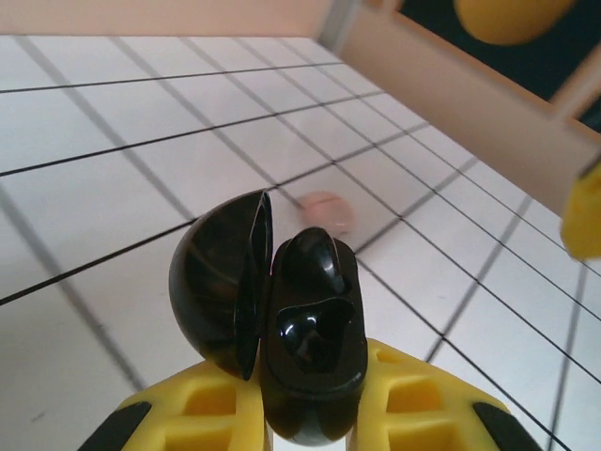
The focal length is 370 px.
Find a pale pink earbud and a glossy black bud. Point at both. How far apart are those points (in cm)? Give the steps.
Pale pink earbud: pixel (326, 211), depth ≈ 33.2 cm
Glossy black bud: pixel (315, 263), depth ≈ 8.2 cm
Gap across the image ≈ 3.0 cm
Depth gap = 33.2 − 8.2 = 25.0 cm
Total distance = √(gap across the image² + depth gap²) = √(3.0² + 25.0²) = 25.2 cm
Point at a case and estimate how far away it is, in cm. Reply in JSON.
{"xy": [315, 349], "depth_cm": 7.2}
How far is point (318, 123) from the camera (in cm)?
48.8
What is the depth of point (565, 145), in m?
0.58
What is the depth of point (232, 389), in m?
0.07
